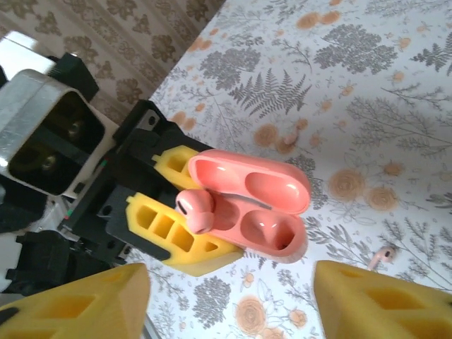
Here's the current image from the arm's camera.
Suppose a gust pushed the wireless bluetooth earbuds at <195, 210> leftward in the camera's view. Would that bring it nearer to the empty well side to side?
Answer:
No
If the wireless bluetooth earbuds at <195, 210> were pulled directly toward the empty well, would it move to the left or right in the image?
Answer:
Right
